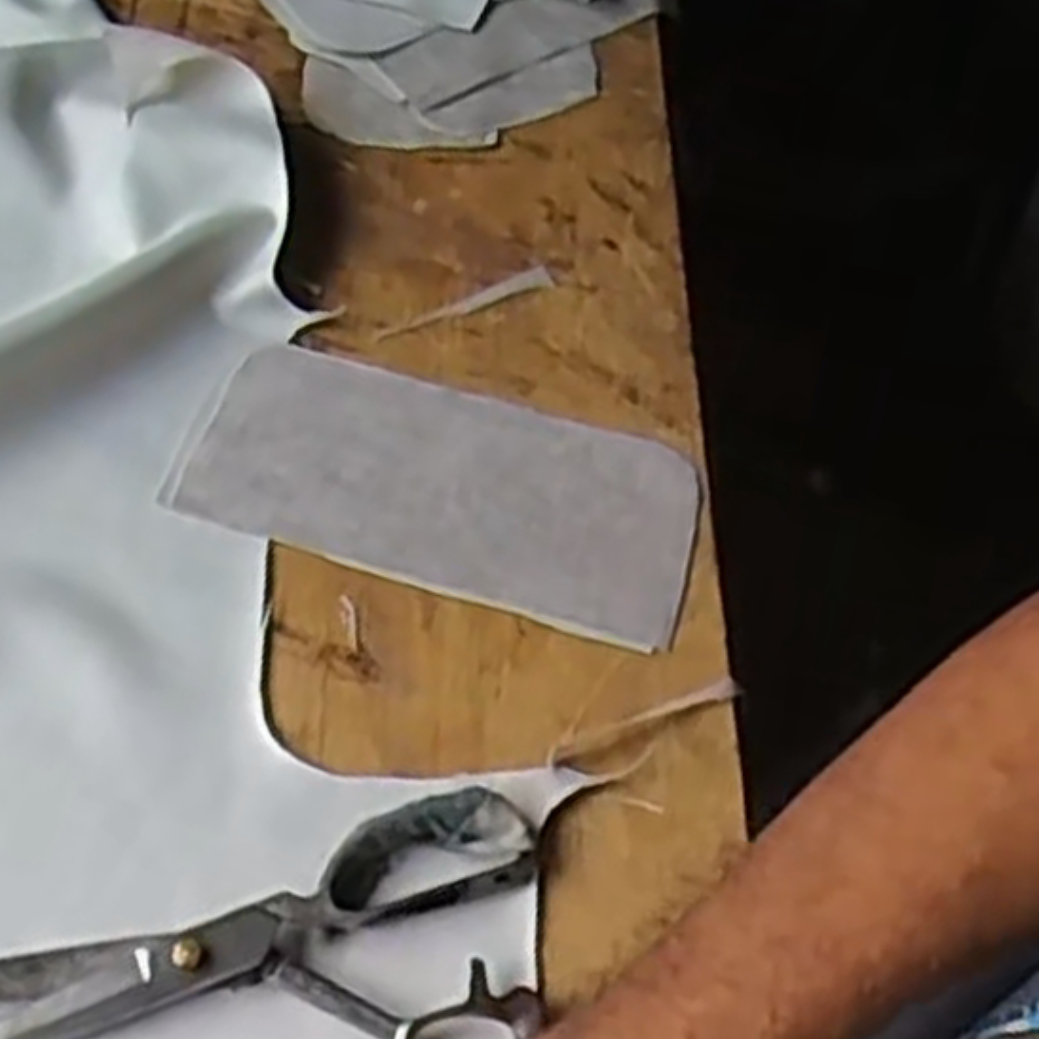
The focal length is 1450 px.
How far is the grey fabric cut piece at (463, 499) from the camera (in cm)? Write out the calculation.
Opposite edges: (194, 426), (692, 562)
True size ~ 23.7 cm
Size in pixels = sqrt((692 - 194)**2 + (562 - 426)**2) = 516 px
Distance = focal length * true size / size in pixels = 1450 * 23.7 / 516 = 66.6 cm
